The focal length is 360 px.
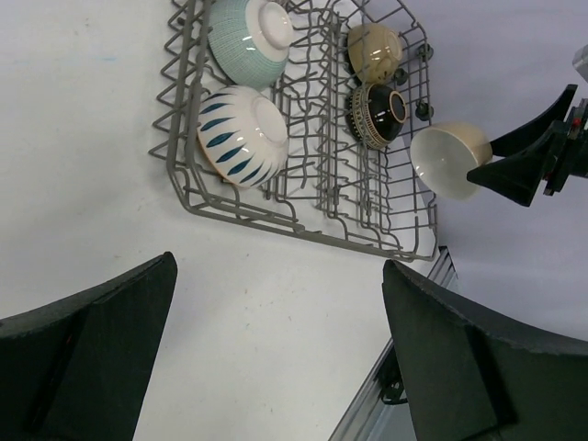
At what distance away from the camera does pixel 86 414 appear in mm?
87

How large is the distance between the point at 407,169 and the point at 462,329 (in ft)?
2.261

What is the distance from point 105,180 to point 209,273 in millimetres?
136

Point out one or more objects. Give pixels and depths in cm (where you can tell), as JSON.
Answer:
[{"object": "teal striped bowl", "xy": [241, 38], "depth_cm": 38.6}, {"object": "cream bowl", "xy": [372, 50], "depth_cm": 58.4}, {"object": "dish rack", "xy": [303, 227]}]

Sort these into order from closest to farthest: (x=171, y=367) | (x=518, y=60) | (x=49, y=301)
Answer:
(x=49, y=301)
(x=171, y=367)
(x=518, y=60)

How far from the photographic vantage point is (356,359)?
1.793ft

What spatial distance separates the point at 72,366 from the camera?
0.264 ft

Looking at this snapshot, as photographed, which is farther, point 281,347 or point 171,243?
point 281,347

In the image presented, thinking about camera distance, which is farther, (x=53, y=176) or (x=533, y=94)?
(x=533, y=94)

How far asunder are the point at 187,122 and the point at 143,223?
4.31 inches

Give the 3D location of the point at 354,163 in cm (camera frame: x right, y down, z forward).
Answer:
(10.2, -9.8, 59.6)

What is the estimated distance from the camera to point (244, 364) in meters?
0.399

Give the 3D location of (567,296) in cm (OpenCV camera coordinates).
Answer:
(56.3, 15.1, 72.9)

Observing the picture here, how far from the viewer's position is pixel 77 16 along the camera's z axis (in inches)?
12.33

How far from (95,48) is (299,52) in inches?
11.68

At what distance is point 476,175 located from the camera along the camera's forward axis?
17.57 inches

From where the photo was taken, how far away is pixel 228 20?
38.3 cm

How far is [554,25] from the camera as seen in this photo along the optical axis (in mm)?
553
